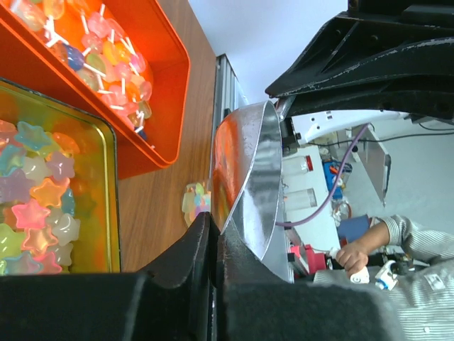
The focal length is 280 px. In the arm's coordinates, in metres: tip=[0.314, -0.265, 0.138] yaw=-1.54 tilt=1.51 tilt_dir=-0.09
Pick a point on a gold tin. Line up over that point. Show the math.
Gold tin: at (95, 253)
Going straight down, the gripper lands at: (65, 249)
Offset right in the picture ~ 0.012 m
Offset up in the picture ~ -0.002 m
Picture right, in the arm's axes = (cos(yaw), sin(yaw)) = (cos(-1.54), sin(-1.54)) = (0.031, -1.000)
Picture up, in the arm's axes = (-sin(yaw), cos(yaw)) = (1.000, 0.031)
Move = offset right * picture right + offset up * picture up = 0.012 * (0.031, -1.000) + (-0.002) * (1.000, 0.031) = (-0.002, -0.012) m
Target = tip + move = (0.314, -0.265) + (-0.002, -0.012) = (0.312, -0.277) m
Distance to move = sqrt((-0.002)**2 + (-0.012)**2) = 0.012 m
Lined up before the move (within 0.02 m)? 0.012 < 0.02, so yes
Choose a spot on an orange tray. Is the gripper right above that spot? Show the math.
Orange tray: at (29, 64)
Going straight down, the gripper lands at: (65, 249)
Offset right in the picture ~ -0.082 m
Offset up in the picture ~ 0.082 m
Picture right, in the arm's axes = (cos(yaw), sin(yaw)) = (cos(-1.54), sin(-1.54)) = (0.031, -1.000)
Picture up, in the arm's axes = (-sin(yaw), cos(yaw)) = (1.000, 0.031)
Move = offset right * picture right + offset up * picture up = -0.082 * (0.031, -1.000) + 0.082 * (1.000, 0.031) = (0.079, 0.085) m
Target = tip + move = (0.314, -0.265) + (0.079, 0.085) = (0.393, -0.180) m
Distance to move = sqrt(0.079**2 + 0.085**2) = 0.116 m
Lined up (within 0.02 m)? 0.116 >= 0.02, so no
